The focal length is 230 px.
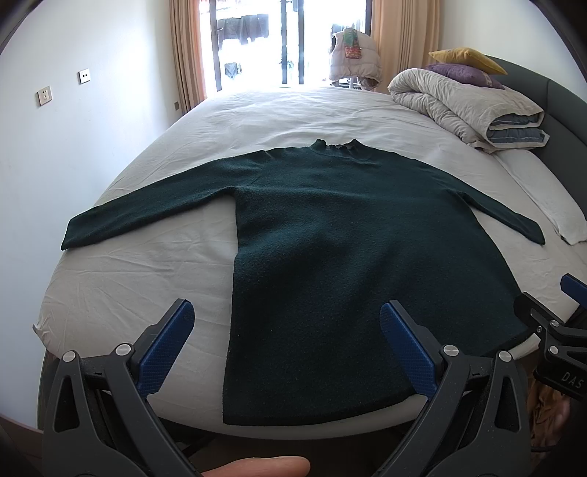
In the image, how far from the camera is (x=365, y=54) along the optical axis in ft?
6.02

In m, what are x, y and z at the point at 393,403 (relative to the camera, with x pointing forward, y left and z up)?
(0.179, -0.113, -0.175)

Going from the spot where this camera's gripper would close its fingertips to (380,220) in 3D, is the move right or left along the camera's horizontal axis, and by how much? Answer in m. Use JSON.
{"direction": "right", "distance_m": 0.165}

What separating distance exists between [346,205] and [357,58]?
8.421 ft

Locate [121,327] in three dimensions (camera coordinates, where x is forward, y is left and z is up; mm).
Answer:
(231, 228, -119)

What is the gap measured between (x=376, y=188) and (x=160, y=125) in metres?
2.37

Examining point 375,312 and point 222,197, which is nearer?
point 375,312

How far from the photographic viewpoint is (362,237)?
0.35m

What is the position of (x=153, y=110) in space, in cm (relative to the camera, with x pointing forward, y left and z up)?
(167.9, 134.4, 128.4)

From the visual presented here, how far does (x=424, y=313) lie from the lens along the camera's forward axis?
0.26 meters

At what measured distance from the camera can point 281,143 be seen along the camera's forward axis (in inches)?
24.74

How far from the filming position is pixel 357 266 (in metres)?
0.31

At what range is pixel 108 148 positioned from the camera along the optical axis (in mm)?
1142

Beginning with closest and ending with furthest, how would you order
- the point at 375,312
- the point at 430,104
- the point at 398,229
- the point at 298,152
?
the point at 375,312 < the point at 398,229 < the point at 298,152 < the point at 430,104

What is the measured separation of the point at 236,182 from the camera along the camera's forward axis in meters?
0.45

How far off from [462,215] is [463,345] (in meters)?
0.33

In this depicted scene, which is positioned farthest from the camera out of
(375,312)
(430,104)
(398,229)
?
(430,104)

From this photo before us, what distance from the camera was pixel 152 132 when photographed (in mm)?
1749

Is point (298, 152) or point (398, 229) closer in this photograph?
point (398, 229)

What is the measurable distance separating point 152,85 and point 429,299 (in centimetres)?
255.4

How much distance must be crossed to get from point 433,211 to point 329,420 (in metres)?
0.43

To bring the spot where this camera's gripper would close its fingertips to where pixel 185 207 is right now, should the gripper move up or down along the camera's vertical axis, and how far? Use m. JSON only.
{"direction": "up", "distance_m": 0.096}

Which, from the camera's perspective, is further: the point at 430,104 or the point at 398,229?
the point at 430,104

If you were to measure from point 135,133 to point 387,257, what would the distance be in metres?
2.10

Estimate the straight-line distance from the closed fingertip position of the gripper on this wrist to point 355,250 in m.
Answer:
0.23

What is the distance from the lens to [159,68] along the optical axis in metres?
1.56

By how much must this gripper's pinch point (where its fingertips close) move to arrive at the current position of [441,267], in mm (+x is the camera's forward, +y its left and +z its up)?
(179, -249, -9)
